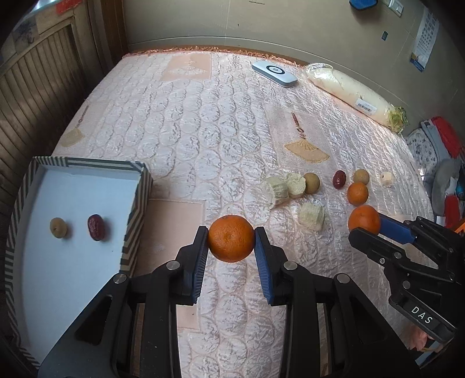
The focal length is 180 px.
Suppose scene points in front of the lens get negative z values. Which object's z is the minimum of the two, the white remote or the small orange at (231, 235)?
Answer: the white remote
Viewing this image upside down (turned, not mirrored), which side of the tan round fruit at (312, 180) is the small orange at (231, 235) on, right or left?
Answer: right
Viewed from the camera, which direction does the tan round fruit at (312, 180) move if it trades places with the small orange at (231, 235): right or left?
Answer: left
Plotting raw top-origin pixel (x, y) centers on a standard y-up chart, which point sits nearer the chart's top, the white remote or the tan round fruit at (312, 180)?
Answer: the tan round fruit
